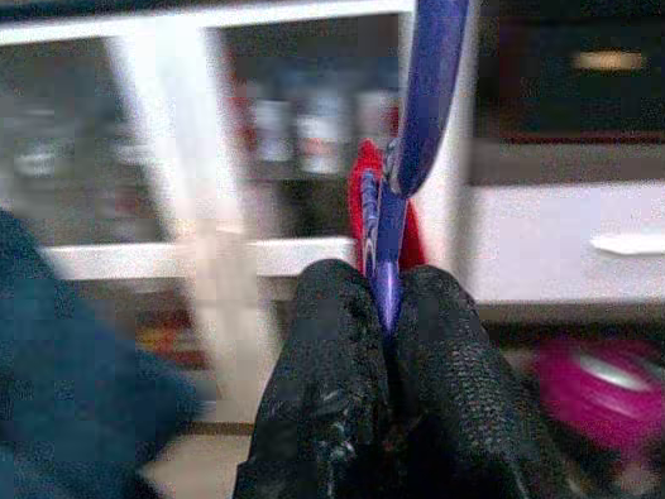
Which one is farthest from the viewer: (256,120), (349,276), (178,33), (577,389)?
(577,389)

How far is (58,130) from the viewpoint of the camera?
0.761 m

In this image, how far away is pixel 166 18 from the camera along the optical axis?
56.6 cm

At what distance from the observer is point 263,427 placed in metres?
0.063

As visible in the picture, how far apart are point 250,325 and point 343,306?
31.98 inches

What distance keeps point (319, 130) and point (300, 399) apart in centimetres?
68.4

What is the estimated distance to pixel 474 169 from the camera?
71.6 cm

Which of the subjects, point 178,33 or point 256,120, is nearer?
point 178,33

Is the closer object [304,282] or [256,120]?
[304,282]

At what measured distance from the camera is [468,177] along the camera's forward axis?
28.31 inches

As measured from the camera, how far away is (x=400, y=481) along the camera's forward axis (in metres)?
0.062

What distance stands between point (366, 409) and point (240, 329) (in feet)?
2.747

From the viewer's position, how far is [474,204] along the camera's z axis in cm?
72.7

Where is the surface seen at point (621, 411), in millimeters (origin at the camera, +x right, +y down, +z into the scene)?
(477, 266, 842)

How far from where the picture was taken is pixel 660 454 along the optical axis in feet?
2.890

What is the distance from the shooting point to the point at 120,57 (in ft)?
1.993

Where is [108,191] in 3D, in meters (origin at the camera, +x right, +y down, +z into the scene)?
(-0.351, -0.092, 0.801)

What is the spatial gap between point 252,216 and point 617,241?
0.536 meters

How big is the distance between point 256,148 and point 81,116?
0.259 m

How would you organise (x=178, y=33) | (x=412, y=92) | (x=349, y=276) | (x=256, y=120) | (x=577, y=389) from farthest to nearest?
(x=577, y=389) > (x=256, y=120) > (x=178, y=33) > (x=349, y=276) > (x=412, y=92)

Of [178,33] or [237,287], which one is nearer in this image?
[178,33]

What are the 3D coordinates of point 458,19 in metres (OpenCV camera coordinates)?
(0.014, -0.026, 0.057)
